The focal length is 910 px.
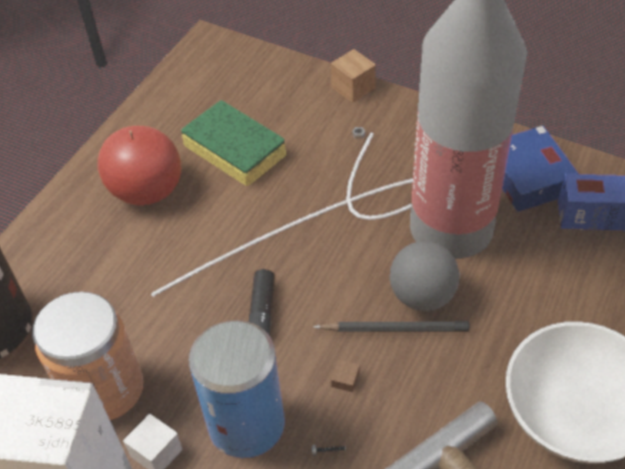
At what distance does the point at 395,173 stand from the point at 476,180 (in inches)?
7.00

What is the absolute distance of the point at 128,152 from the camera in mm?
920

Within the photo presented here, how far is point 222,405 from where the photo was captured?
0.710 metres

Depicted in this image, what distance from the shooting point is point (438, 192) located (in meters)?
0.845

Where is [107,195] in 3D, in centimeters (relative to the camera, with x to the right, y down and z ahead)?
(-21.3, -4.1, 98.4)

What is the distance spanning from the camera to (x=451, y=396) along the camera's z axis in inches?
32.01

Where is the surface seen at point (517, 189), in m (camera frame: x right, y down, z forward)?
(0.213, -0.047, 0.933)

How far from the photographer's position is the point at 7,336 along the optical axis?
33.22 inches

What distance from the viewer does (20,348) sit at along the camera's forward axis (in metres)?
0.867

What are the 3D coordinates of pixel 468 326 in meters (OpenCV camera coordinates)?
(0.148, 0.088, 0.849)

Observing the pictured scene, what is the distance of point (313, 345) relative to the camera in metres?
0.855

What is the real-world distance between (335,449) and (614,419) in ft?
0.825

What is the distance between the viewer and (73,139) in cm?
231.7

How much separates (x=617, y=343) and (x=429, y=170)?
234 mm

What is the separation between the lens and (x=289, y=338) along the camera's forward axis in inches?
33.91
